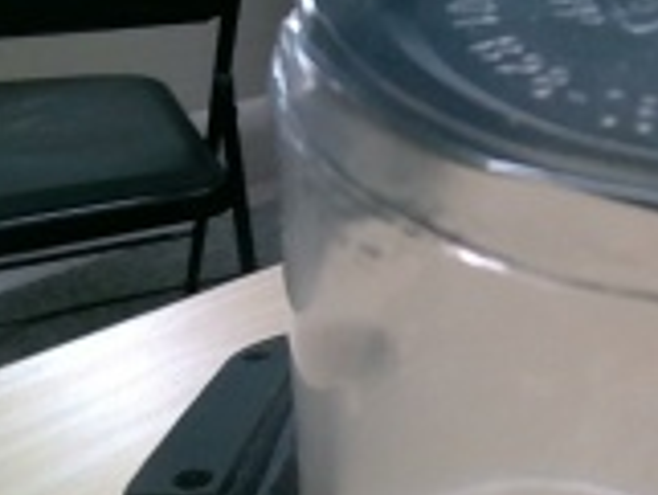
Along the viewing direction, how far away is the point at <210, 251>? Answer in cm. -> It's about 158.2 cm away.
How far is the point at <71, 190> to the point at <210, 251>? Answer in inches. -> My estimate is 20.0 in.
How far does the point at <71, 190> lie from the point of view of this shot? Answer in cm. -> About 108.7 cm from the camera.
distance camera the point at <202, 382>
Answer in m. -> Roughly 0.437 m.
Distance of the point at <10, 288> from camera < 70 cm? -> No
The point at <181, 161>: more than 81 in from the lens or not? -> No
